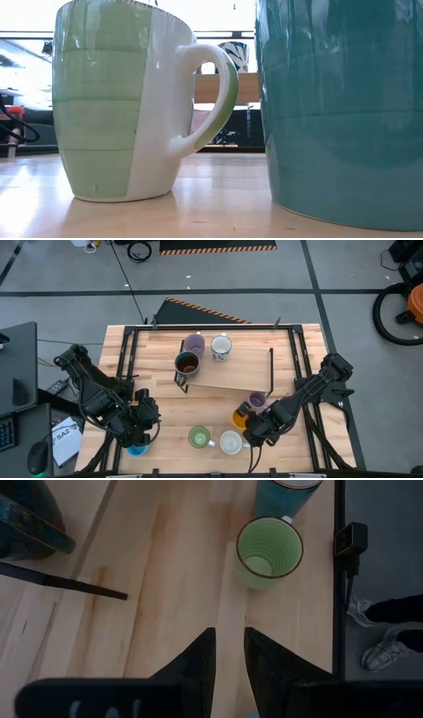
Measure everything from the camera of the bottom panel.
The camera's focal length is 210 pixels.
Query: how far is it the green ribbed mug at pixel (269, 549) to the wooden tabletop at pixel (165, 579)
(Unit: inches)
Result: 7.2 inches
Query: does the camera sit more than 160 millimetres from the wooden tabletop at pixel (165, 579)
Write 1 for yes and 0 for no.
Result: 1
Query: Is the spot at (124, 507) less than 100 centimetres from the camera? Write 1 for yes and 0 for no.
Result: 1
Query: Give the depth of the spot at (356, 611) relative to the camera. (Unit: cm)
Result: 109.6 centimetres
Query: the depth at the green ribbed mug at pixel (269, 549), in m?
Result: 0.343 metres
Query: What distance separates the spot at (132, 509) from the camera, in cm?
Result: 40.4 centimetres
